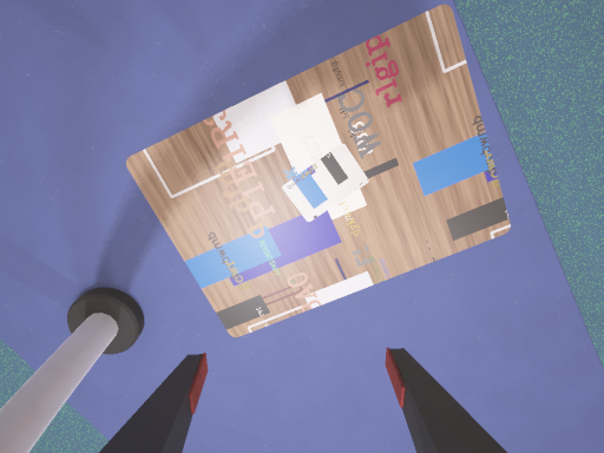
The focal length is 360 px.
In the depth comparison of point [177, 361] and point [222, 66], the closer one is point [222, 66].
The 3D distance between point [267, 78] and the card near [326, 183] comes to 12.8 cm.
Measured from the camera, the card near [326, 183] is 41.2 cm away.
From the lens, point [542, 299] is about 46.3 cm away.
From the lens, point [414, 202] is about 42.0 cm away.
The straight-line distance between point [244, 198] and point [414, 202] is 19.8 cm.
